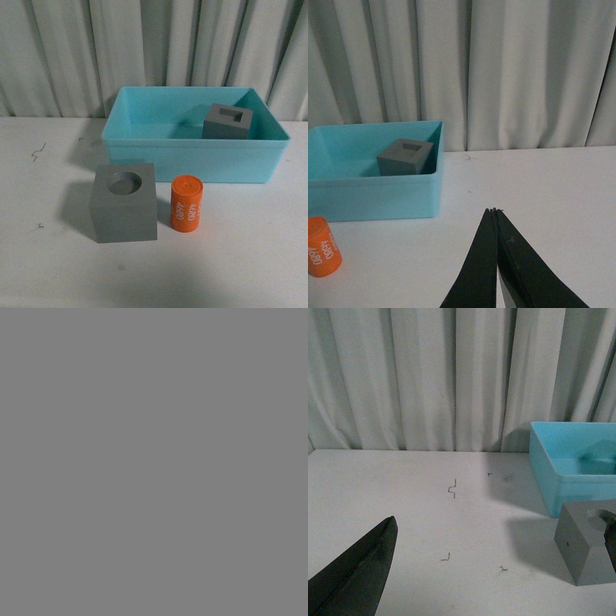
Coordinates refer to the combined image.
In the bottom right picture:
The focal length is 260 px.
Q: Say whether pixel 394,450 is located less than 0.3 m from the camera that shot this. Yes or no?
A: no
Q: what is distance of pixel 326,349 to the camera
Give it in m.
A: That's 0.566 m.
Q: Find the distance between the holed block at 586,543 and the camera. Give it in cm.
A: Its depth is about 31.6 cm.
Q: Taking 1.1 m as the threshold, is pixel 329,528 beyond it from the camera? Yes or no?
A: no
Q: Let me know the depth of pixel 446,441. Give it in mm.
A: 680 mm or so.
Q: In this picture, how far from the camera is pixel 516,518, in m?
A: Its depth is about 0.474 m.
